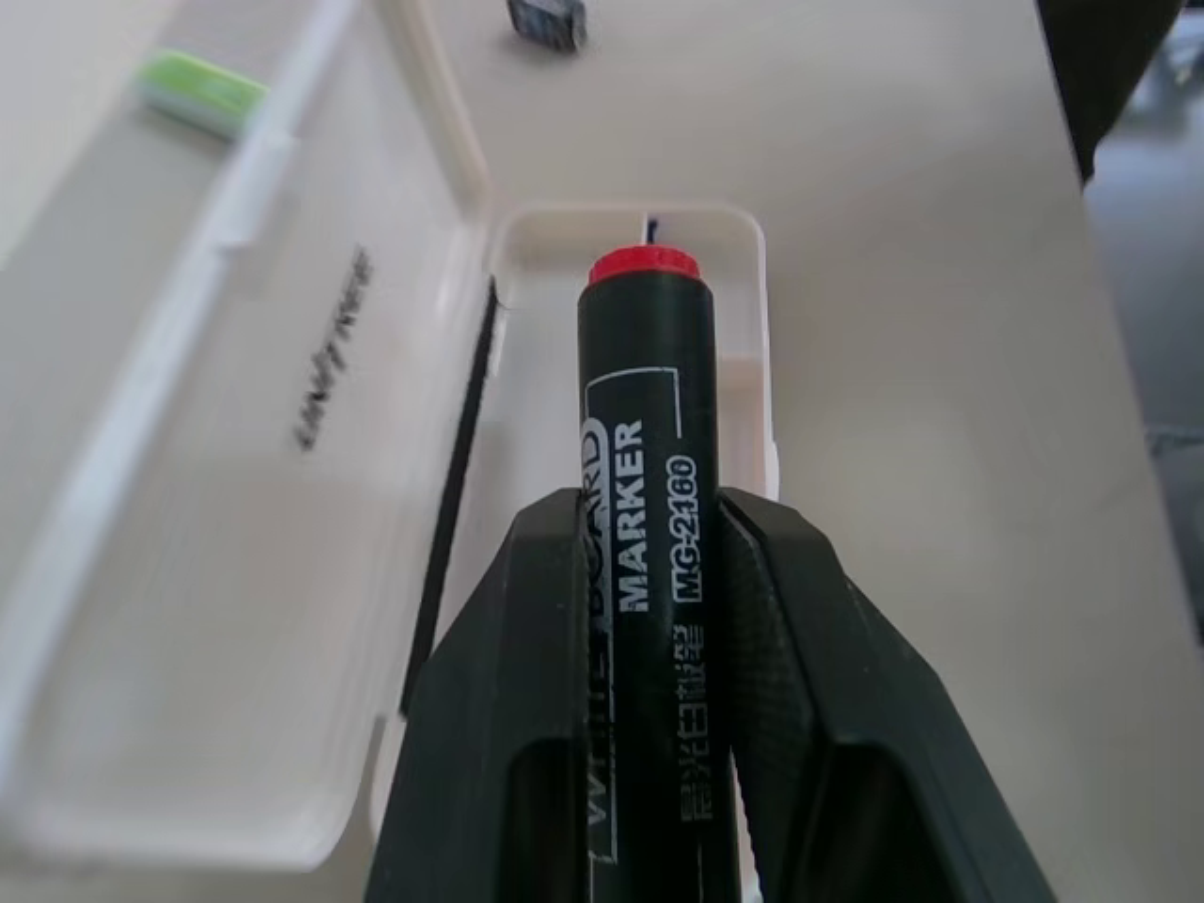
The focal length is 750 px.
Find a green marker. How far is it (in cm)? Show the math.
Location: (190, 89)
Endpoints: (188, 121), (210, 65)
Apparent size = √((210 − 188)² + (121 − 65)²) = 60 px
Real size ≈ 2.8 cm
Depth = focal length × real size / apparent size = 750 × 2.8 / 60 = 35.0 cm
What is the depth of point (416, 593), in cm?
20.3
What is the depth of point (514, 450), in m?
0.227
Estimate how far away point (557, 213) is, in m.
0.270
